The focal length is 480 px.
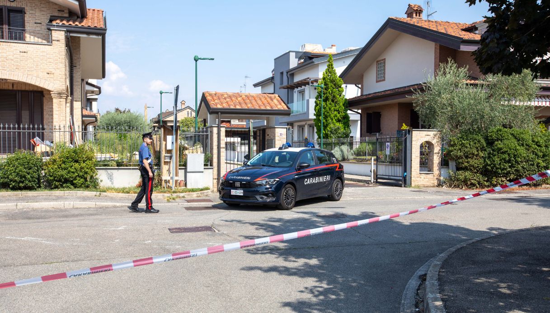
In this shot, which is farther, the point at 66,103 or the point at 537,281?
the point at 66,103

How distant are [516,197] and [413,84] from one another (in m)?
12.4

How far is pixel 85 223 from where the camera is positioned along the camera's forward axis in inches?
388

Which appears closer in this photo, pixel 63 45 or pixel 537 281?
pixel 537 281

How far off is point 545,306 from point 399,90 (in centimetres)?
2140

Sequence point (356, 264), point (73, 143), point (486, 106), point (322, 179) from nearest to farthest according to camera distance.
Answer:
1. point (356, 264)
2. point (322, 179)
3. point (73, 143)
4. point (486, 106)

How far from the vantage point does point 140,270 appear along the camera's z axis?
6352 millimetres

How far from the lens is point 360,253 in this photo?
746 centimetres

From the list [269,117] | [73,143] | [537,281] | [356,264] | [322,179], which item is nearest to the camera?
[537,281]

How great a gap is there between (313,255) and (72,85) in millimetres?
18702

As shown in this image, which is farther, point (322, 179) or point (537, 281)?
point (322, 179)

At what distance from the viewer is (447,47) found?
24578 millimetres

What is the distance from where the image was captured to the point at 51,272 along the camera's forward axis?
6.06m

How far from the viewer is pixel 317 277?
240 inches

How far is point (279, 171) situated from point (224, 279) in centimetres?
628

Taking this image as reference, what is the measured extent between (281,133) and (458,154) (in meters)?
6.87

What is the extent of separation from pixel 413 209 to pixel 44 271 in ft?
30.1

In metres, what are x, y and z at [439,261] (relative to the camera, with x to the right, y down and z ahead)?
(2.24, 1.43, 6.59)

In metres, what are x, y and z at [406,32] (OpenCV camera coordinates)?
(7.02, -6.62, 25.83)

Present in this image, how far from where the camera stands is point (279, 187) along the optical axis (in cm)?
1180

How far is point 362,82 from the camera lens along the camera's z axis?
32.9 meters

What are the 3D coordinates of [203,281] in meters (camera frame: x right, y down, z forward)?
(-0.86, 1.51, 5.83)

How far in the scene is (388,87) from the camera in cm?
2923
